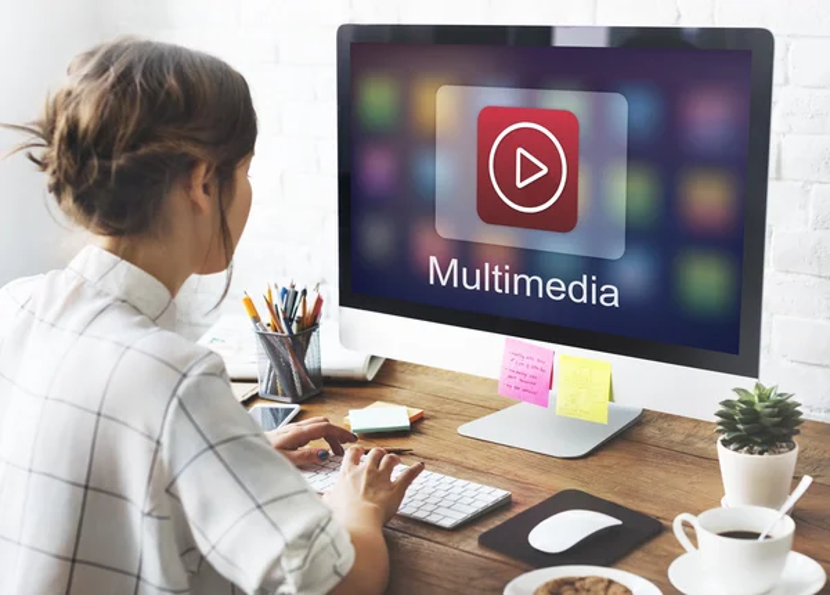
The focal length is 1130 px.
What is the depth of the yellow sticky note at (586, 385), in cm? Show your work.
Edge pixels: (584, 357), (584, 421)
True span parallel to the image plane ≈ 8.0 cm
Apparent span = 421 − 357 = 64 px
Depth = focal length × true span / apparent span = 1130 × 8.0 / 64 = 141.2 cm
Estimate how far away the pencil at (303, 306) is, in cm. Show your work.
Edge pixels: (306, 288), (301, 329)
True span parallel to the image plane ≈ 6.0 cm
Apparent span = √((306 − 301)² + (329 − 288)²) = 41 px
Depth = focal length × true span / apparent span = 1130 × 6.0 / 41 = 165.4 cm
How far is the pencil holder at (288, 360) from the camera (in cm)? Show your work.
Edge pixels: (293, 333), (293, 403)
True span parallel to the image plane ≈ 10.1 cm
Apparent span = 403 − 333 = 70 px
Depth = focal length × true span / apparent span = 1130 × 10.1 / 70 = 163.0 cm
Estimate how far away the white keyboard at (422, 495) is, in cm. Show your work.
Edge pixels: (309, 468), (486, 513)
True span parallel to the image plane ≈ 20.9 cm
Apparent span = √((486 − 309)² + (513 − 468)²) = 183 px
Depth = focal length × true span / apparent span = 1130 × 20.9 / 183 = 129.1 cm
